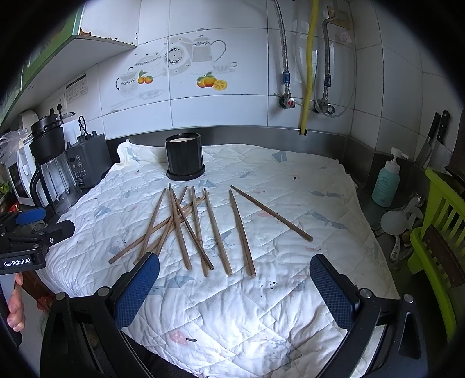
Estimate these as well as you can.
Operator: the black cylindrical holder, width
Use metres.
Robot: 0.096m
Operator: need distance the black cylindrical holder at (186, 166) to the white quilted cloth at (270, 324)
Use metres.
Robot: 0.411m
Operator: Is the soap bottle farther from the camera than the white quilted cloth, or is it the other way around?
Robot: The soap bottle
Operator: Please tell me the depth of the black cylindrical holder as seen from the camera. Use metres.
Robot: 0.460m
